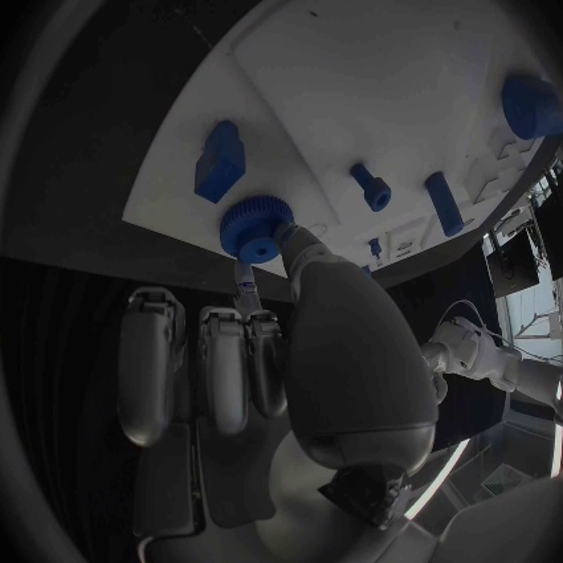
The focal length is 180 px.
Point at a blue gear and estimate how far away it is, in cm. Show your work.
Location: (248, 228)
Edges: (225, 213), (271, 235)
Size in pixels = sqrt((271 - 225)^2 + (235 - 213)^2) = 51 px
True size: about 3.6 cm
Distance from the camera = focal length * true size / size in pixels = 180 * 3.6 / 51 = 12.7 cm
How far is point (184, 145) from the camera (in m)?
0.069
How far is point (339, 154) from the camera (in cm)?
8.0
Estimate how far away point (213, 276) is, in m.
0.226
